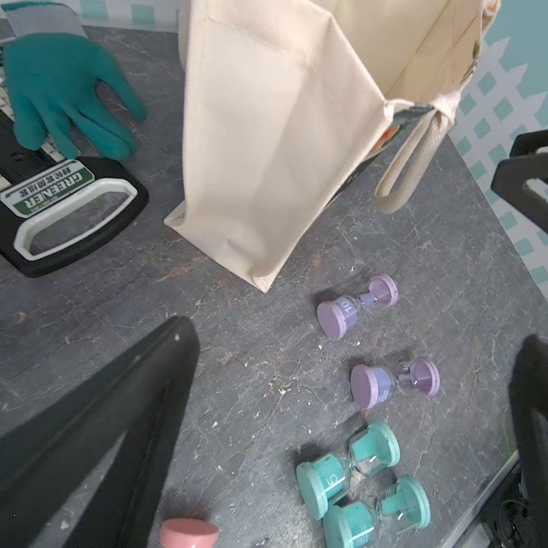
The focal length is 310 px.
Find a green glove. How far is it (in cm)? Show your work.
Pixel: (56, 65)
Opposite edges: (71, 157), (76, 34)
Size in the image = sqrt((76 - 71)**2 + (157 - 34)**2) = 123 px
Real size ~ 13.0 cm
Distance from the camera = focal length * real size / size in the image = 310 * 13.0 / 123 = 32.8 cm
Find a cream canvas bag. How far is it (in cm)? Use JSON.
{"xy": [309, 78], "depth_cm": 16.5}
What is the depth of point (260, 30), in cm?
15.2
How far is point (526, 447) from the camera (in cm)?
8.2
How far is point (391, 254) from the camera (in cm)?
46.9
